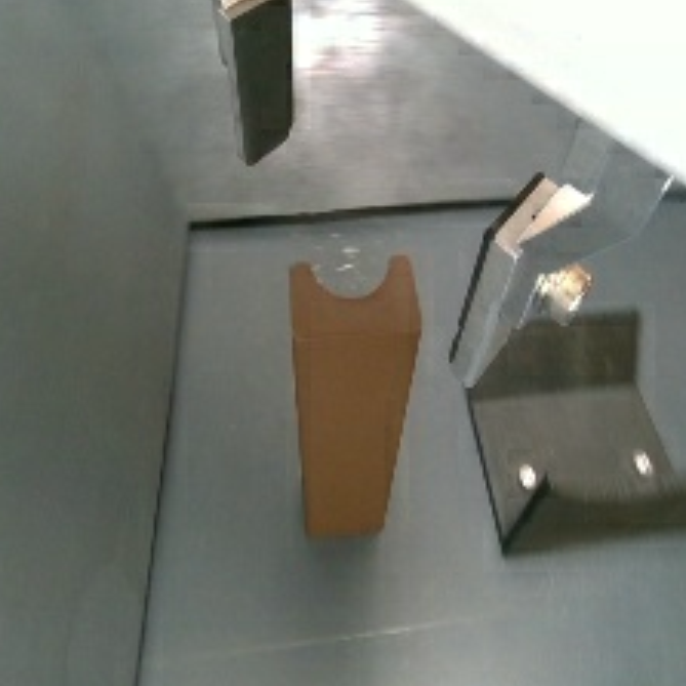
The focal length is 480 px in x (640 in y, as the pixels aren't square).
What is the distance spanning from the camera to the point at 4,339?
247 mm

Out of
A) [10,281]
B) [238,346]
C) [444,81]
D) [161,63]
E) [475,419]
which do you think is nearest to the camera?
[10,281]

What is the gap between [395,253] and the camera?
0.401 metres

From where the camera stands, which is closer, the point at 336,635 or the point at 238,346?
the point at 336,635

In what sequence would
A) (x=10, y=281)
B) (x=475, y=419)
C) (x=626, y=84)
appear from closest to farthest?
(x=626, y=84), (x=10, y=281), (x=475, y=419)

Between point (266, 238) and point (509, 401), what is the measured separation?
0.705ft

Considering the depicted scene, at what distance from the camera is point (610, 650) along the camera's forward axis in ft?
0.884

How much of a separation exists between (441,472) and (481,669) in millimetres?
87

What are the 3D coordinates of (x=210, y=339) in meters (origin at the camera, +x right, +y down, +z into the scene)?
(-0.098, -0.002, 0.355)

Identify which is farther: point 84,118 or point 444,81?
point 444,81

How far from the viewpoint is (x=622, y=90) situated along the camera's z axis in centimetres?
6.8

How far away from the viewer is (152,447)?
0.984 ft

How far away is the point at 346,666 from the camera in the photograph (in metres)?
0.261

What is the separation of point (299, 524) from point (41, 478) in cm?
14.2

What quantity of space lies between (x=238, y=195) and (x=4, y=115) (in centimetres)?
16.6

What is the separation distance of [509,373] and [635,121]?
0.896ft

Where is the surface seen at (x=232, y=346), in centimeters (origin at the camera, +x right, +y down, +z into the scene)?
(-8.2, 0.2, 35.3)

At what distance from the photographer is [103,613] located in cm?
24.4

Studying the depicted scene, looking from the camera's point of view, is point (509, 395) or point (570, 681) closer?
point (570, 681)

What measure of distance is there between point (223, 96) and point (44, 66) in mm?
128

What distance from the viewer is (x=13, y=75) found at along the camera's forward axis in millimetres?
303

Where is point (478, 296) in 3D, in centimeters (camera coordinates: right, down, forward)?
(3.3, -0.8, 11.8)

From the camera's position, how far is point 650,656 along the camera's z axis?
0.269m
